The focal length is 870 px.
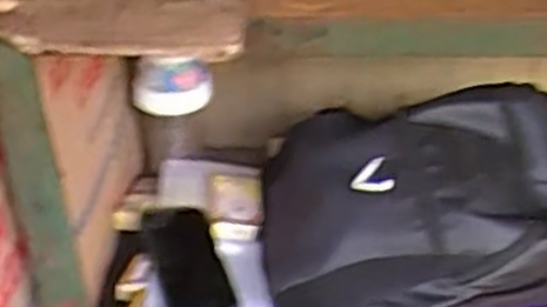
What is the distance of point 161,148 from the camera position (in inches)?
43.25

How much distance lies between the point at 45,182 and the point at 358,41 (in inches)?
10.08

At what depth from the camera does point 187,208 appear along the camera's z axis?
3.400 ft

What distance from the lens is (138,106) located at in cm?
106.1

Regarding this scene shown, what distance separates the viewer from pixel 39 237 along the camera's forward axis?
70.2cm

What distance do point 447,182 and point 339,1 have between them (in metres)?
0.300

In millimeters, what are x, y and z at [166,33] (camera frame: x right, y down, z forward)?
(-68, -76, 559)

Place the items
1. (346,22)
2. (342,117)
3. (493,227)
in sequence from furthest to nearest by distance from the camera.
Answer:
(342,117) → (493,227) → (346,22)

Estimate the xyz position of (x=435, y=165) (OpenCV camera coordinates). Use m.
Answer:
(0.160, 0.012, 0.849)

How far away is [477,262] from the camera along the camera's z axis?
31.80 inches

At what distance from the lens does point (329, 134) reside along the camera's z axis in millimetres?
959

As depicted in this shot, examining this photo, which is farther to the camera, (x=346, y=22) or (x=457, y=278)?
(x=457, y=278)

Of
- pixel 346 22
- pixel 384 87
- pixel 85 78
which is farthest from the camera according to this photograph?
pixel 384 87

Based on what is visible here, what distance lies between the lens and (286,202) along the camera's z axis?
0.934 m

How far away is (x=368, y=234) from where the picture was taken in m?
0.838

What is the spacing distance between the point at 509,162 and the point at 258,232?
11.90 inches

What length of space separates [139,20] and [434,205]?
14.39 inches

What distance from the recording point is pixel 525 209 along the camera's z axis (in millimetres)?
841

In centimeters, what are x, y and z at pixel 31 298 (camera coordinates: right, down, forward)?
(-21.0, 12.6, 75.9)

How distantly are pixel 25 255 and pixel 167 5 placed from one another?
271mm

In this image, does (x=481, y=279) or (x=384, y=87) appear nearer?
(x=481, y=279)

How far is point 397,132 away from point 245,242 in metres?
0.239

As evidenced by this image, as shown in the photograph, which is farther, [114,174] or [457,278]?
[114,174]
